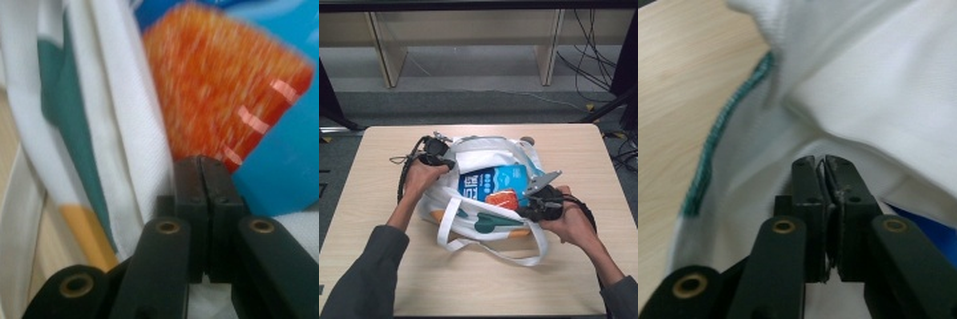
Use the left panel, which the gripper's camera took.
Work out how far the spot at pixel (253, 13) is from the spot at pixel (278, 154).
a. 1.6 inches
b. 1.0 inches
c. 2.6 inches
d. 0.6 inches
c.
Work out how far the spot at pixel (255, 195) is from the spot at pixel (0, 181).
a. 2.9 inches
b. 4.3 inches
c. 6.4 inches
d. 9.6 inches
c.
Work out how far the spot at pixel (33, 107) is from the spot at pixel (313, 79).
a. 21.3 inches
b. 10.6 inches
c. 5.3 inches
c.
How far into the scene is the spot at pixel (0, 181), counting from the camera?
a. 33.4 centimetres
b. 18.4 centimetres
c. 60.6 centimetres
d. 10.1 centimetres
b.
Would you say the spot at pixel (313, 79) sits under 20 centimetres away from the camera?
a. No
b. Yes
b.
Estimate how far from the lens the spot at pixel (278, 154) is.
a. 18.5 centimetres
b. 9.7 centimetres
b.
